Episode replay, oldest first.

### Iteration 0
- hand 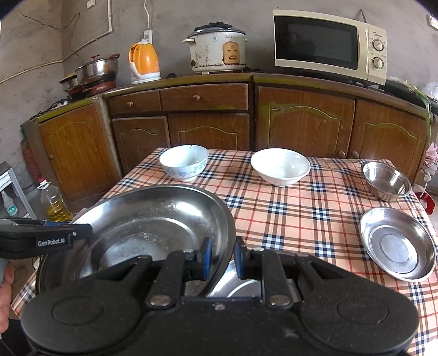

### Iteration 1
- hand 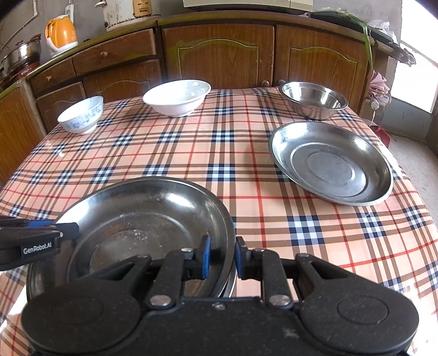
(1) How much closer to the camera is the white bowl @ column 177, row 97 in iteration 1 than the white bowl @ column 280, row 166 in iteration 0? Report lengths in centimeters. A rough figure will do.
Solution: 8 centimeters
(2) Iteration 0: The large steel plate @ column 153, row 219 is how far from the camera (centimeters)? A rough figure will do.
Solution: 21 centimeters
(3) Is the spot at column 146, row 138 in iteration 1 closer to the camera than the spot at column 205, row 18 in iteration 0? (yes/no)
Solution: yes
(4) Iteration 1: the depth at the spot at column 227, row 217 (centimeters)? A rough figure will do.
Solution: 16 centimeters
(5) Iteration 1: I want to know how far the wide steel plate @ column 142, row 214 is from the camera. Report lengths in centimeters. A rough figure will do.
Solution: 21 centimeters
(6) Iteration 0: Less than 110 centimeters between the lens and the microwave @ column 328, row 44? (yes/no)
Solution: yes
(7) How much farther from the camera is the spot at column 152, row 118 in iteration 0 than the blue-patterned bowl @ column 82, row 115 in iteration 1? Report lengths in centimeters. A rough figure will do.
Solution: 52 centimeters
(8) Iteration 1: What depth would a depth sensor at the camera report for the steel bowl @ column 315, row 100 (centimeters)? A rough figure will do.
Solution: 45 centimeters
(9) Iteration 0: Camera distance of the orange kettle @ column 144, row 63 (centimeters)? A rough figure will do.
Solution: 85 centimeters
